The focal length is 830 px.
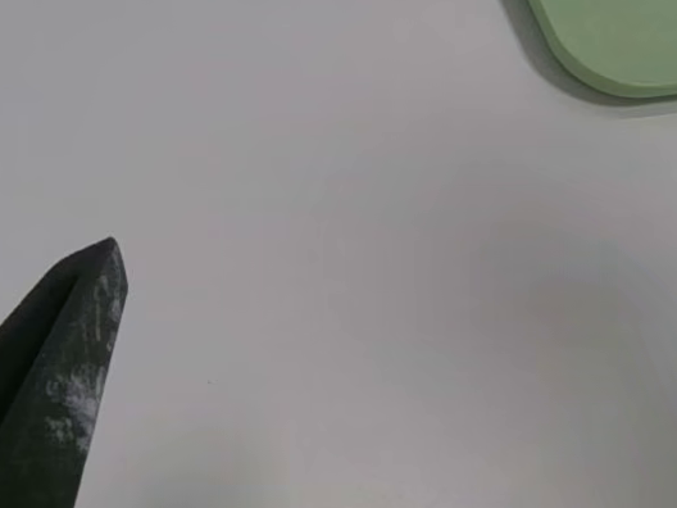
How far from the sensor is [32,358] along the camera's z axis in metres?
0.097

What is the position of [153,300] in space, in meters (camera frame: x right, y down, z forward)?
(-0.061, 0.016, 0.278)

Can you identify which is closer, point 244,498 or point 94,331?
point 94,331

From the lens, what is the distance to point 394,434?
26.2cm

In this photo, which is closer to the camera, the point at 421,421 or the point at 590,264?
the point at 421,421

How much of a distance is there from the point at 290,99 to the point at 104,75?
0.072 m

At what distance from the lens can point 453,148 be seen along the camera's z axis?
0.324 metres

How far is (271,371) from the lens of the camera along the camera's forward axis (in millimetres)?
269

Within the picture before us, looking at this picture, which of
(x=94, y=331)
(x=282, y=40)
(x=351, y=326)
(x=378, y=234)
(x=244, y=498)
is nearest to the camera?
(x=94, y=331)

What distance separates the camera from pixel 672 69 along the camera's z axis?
1.170 feet

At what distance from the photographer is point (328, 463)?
25.5 cm

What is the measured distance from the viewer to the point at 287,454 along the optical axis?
255 millimetres

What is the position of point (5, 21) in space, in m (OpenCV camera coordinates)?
(-0.131, -0.092, 0.337)

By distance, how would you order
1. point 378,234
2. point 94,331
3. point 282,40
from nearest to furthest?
point 94,331 < point 378,234 < point 282,40

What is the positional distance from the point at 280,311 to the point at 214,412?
0.041 m

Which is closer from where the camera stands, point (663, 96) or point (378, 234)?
point (378, 234)

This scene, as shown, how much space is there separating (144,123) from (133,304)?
0.077 m

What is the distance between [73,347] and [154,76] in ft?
0.803

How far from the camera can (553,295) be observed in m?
0.293

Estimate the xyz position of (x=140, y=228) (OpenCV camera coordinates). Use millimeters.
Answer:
(-69, -8, 292)

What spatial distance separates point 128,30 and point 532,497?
0.775 ft

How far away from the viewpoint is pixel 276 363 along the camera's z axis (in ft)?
0.888

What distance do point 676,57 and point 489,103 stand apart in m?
0.093
